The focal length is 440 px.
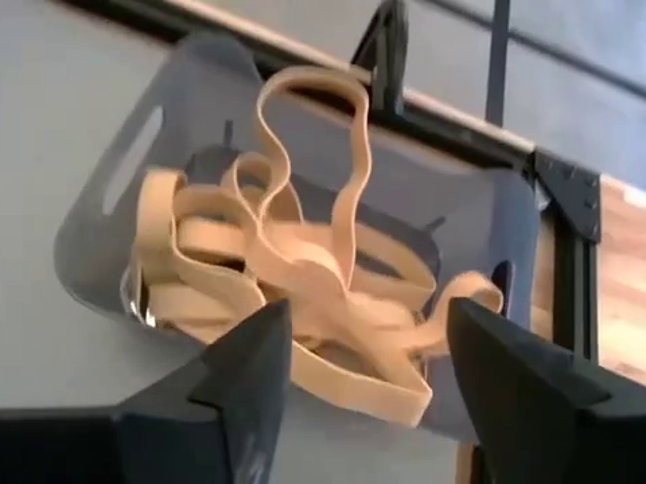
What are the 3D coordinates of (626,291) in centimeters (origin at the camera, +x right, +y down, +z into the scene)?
(23.2, 3.8, 32.9)

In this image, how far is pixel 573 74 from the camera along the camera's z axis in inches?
69.75

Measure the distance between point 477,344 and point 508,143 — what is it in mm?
284

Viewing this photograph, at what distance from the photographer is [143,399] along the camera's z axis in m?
0.061

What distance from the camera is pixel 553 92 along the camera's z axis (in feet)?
5.578

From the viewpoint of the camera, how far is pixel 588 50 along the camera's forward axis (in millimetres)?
1859

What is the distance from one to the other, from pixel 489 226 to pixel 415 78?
1387mm

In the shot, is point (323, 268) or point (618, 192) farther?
point (618, 192)

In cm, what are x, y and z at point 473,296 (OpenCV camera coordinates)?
(7.3, 2.6, 21.1)

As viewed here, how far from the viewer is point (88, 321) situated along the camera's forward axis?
228 millimetres

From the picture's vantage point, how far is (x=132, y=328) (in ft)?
0.762

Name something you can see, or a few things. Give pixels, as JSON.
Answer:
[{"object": "dark grey basket", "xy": [111, 202]}]

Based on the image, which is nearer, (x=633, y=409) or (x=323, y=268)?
(x=633, y=409)

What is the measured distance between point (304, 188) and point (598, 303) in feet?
0.754

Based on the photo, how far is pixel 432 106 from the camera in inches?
12.84

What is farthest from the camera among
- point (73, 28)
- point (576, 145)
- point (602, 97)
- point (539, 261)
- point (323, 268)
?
point (602, 97)

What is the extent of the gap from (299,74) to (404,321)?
0.451ft

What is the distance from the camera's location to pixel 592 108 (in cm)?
173.3
